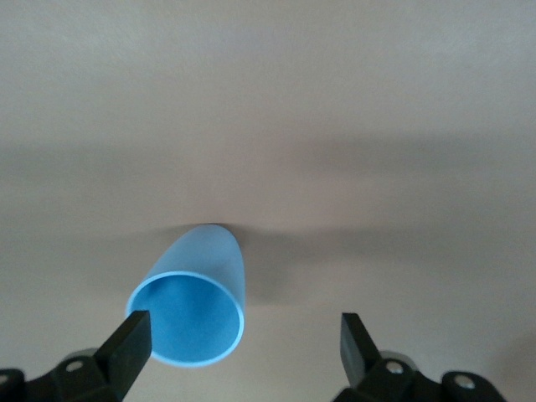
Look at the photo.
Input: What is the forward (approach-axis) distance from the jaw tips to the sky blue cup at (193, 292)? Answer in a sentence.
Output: Projected onto the approach axis, the distance from the fingertips to the sky blue cup at (193, 292) comes to 4.8 in.
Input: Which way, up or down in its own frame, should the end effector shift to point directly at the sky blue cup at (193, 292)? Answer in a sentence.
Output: In the gripper's own frame, the vertical direction toward the sky blue cup at (193, 292) is down.
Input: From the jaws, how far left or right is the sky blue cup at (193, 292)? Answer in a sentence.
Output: Measured left/right from the fingertips, the sky blue cup at (193, 292) sits 2.2 in to the left.
